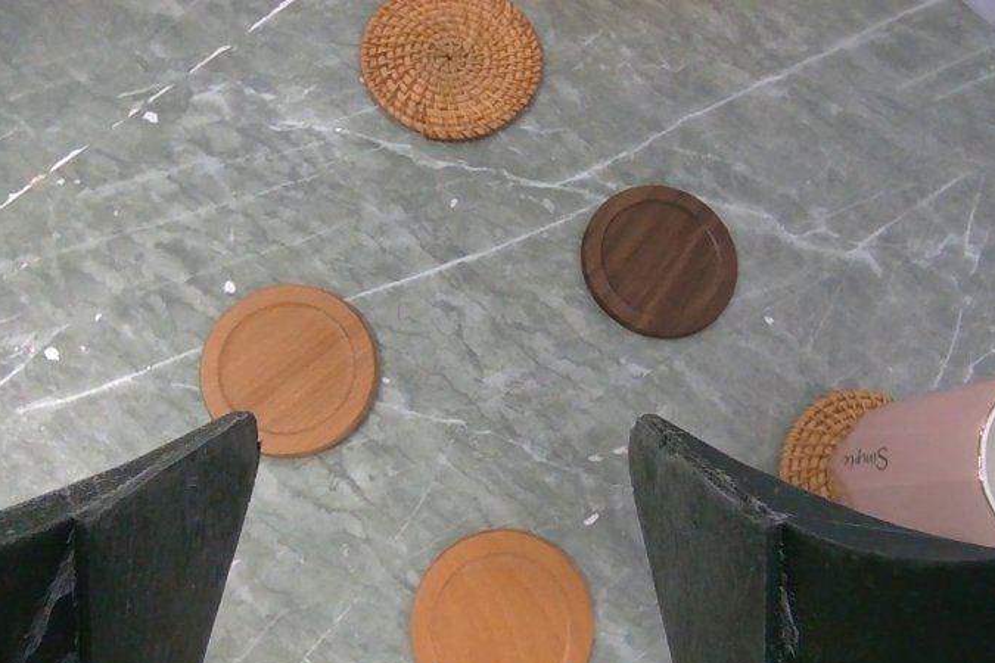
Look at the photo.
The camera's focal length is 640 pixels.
Would the pale pink cup be in the half of this photo touching the neighbouring image if the neighbour went on the right?
Answer: Yes.
Reading the camera's view from left to right, is the gripper reached before the pale pink cup?
Answer: Yes.
